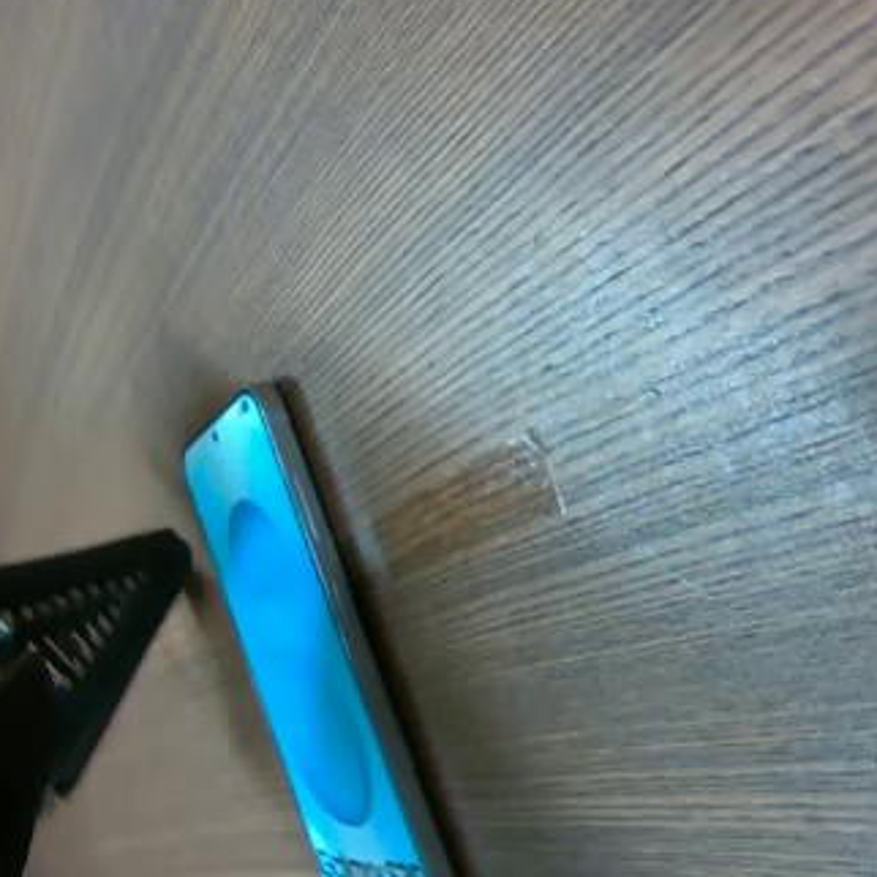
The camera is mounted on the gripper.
(1) Along the approach direction, how far is the phone past the fingertips? Tell me briefly.
Solution: Roughly 13 cm ahead of the tips.
(2) Which way must you shift to be aligned with the phone: left or right? Answer in a sentence.
Solution: The answer is left.
